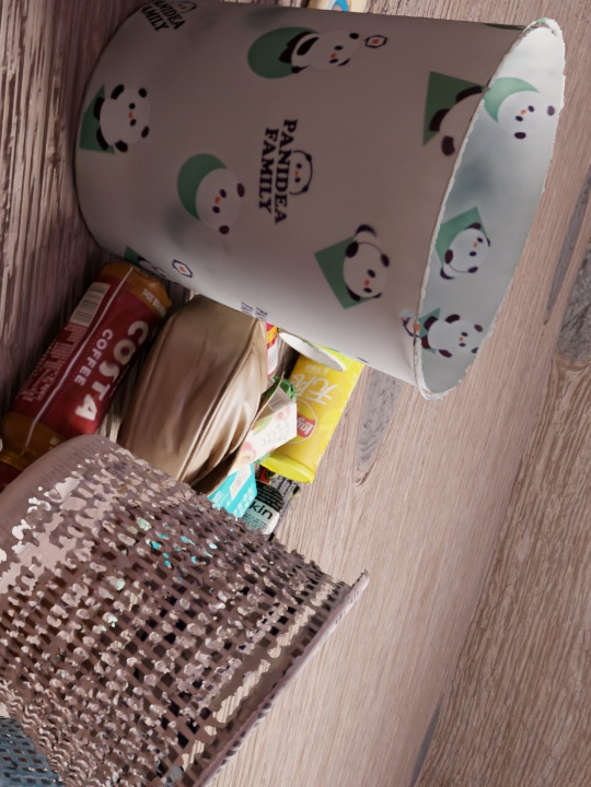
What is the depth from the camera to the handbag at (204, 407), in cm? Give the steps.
Opposite edges: (239, 311), (159, 469)
Actual size across the view ≈ 13.2 cm
Size in the image = √((239 - 159)² + (469 - 311)²) = 177 px
Focal length ≈ 1000 px
Distance = focal length × actual size / size in the image = 1000 × 13.2 / 177 = 74.6 cm
